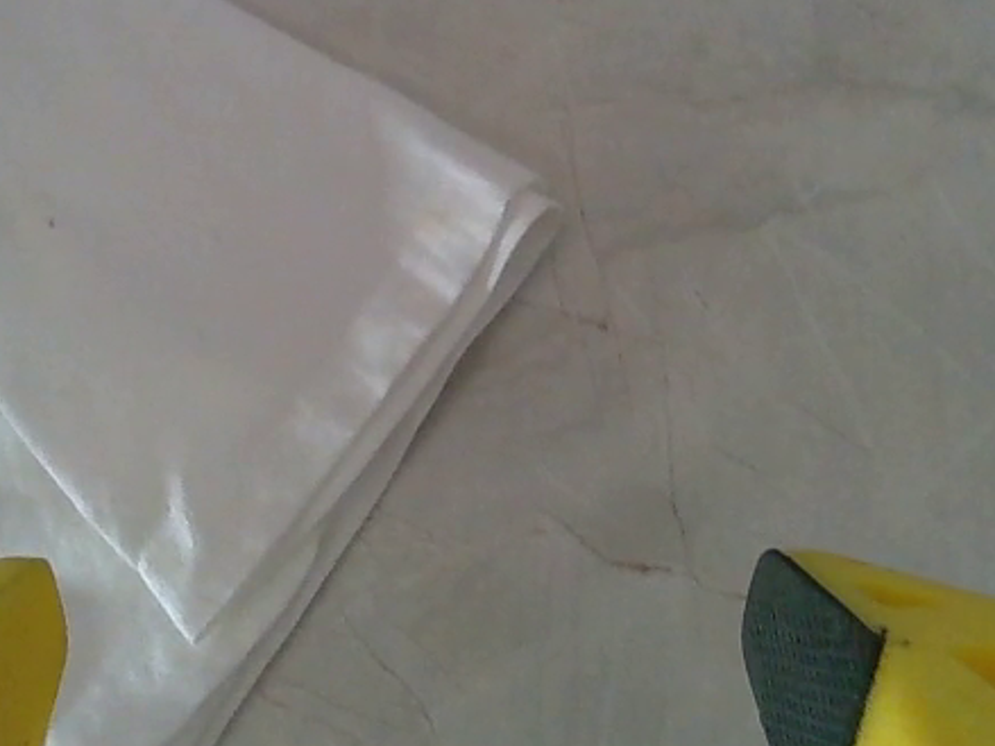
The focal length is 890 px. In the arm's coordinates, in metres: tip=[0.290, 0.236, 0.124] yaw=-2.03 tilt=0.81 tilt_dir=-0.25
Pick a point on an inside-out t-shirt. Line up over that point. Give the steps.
Inside-out t-shirt: at (16, 218)
Where the gripper would land: (515, 586)
Offset right in the image ≈ -0.138 m
Offset up in the image ≈ 0.100 m
Image right, in the arm's axes = (cos(yaw), sin(yaw)) = (cos(-2.03), sin(-2.03)) = (-0.443, -0.896)
Image up, in the arm's axes = (-sin(yaw), cos(yaw)) = (0.896, -0.443)
Move = offset right × image right + offset up × image up = -0.138 × (-0.443, -0.896) + 0.100 × (0.896, -0.443) = (0.151, 0.079) m
Target = tip + move = (0.290, 0.236) + (0.151, 0.079) = (0.441, 0.315) m
Distance to move = √(0.151² + 0.079²) = 0.170 m
Lined up to begin with (within 0.02 m)? 0.170 ≥ 0.02, so no
